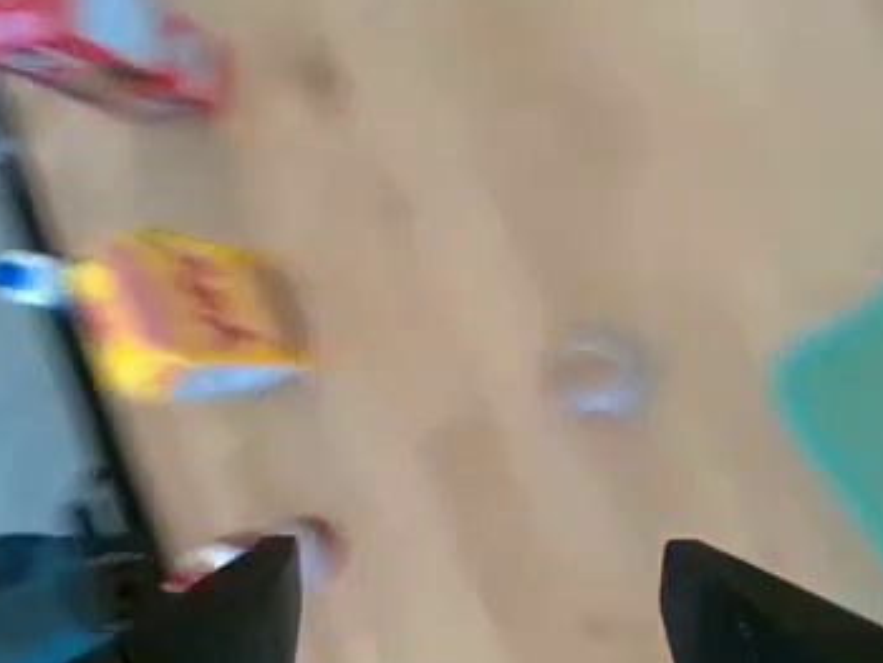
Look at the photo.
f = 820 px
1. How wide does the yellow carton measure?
Looks like 83 mm.
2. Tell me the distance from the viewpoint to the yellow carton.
384 mm, roughly.
